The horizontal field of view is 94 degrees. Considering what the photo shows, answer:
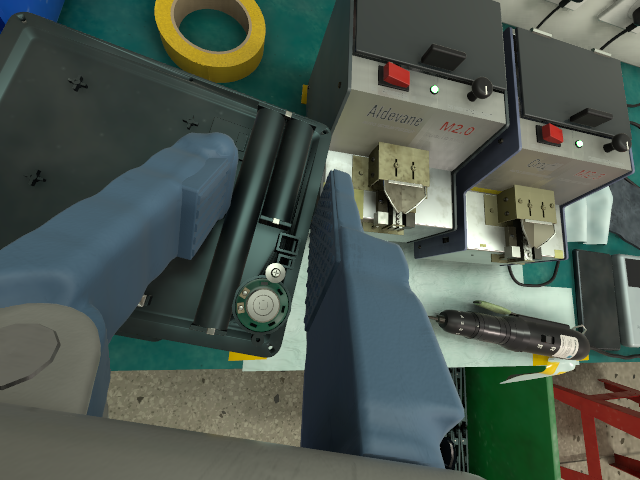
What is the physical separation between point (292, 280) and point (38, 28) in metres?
0.154

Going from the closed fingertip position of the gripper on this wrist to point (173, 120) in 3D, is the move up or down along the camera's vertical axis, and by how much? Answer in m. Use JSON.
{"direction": "up", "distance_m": 0.036}

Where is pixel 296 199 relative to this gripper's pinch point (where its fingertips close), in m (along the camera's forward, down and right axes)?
(0.008, 0.000, -0.011)

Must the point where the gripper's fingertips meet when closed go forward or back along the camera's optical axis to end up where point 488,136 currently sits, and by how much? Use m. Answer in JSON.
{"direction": "forward", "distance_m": 0.105}

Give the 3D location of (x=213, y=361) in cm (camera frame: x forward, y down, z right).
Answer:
(29.1, 11.8, -10.3)

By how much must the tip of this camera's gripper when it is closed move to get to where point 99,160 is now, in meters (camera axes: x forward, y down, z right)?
(-0.014, -0.014, -0.094)

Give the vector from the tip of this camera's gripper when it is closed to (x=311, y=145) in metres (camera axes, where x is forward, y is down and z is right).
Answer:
(0.014, -0.029, -0.004)

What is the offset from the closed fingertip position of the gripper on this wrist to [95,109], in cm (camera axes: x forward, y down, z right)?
(-1.2, -3.7, -9.8)

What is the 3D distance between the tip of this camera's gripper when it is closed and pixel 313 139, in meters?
0.036

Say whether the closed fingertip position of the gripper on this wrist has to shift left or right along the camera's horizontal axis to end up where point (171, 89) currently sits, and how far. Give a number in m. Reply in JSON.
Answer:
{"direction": "left", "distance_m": 0.069}

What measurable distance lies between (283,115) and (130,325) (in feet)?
0.377

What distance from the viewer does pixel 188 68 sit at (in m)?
0.322

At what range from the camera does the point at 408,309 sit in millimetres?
68

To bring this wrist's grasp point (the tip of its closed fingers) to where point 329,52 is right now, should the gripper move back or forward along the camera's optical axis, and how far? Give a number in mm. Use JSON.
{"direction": "forward", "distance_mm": 120}

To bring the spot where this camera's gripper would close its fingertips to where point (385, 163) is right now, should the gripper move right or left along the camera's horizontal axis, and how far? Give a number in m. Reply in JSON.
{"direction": "right", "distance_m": 0.055}

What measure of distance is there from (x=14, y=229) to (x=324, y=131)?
14.0 cm

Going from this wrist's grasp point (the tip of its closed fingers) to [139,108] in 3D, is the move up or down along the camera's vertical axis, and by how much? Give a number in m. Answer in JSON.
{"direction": "up", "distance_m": 0.040}

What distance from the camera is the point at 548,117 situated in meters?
0.242

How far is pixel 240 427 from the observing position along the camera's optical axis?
957 millimetres

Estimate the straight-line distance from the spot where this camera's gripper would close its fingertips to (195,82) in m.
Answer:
0.081
